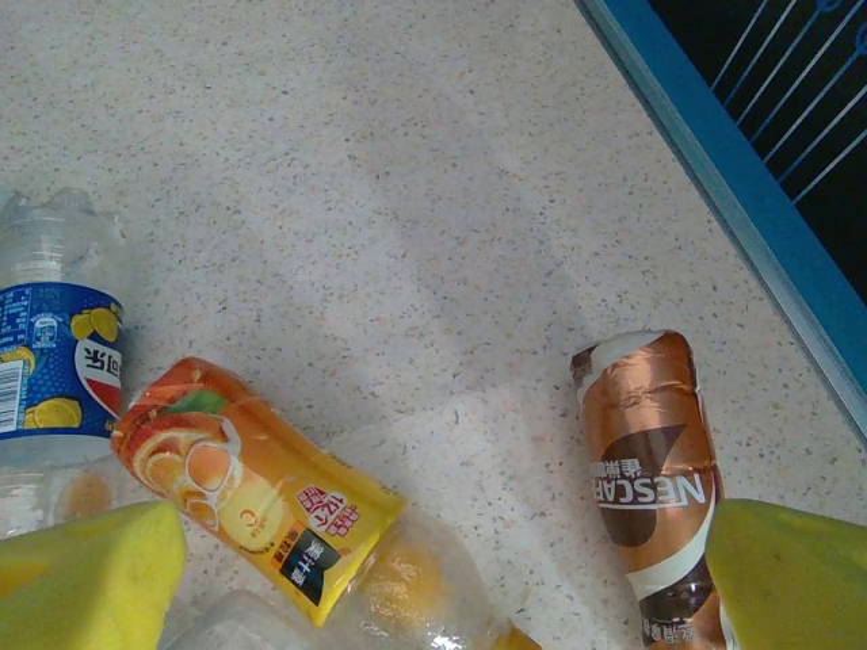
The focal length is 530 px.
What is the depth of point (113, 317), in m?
0.275
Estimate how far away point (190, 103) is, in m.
0.379
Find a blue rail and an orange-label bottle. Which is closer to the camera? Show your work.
Blue rail: pixel (718, 178), depth ~ 35.2 cm
Orange-label bottle: pixel (251, 503), depth ~ 21.4 cm
Depths: 21.4 < 35.2
Closer to the camera: orange-label bottle
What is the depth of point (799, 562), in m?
0.072
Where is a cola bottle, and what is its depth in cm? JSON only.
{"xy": [48, 367], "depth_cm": 24.0}
